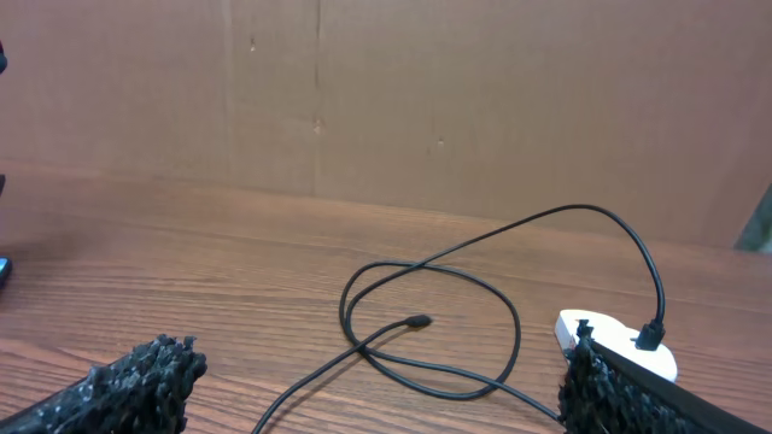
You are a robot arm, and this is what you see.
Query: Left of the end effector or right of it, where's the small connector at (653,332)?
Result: Right
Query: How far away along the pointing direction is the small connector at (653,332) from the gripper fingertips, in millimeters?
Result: Approx. 152 mm
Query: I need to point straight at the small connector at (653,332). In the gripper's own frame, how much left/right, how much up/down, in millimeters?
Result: Right by 197 mm, then down by 124 mm
